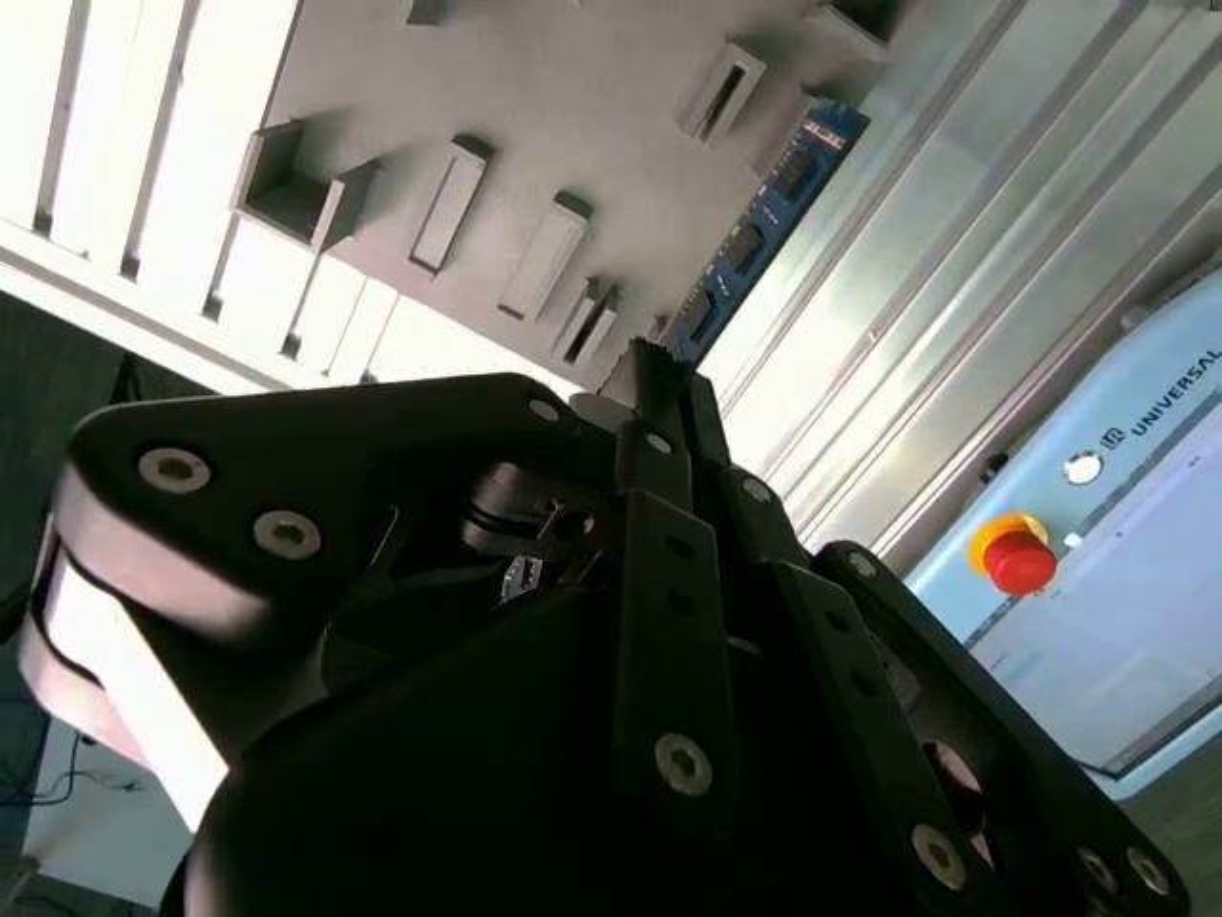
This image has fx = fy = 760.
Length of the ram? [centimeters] 5.9 cm.
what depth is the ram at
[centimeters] 15.6 cm.
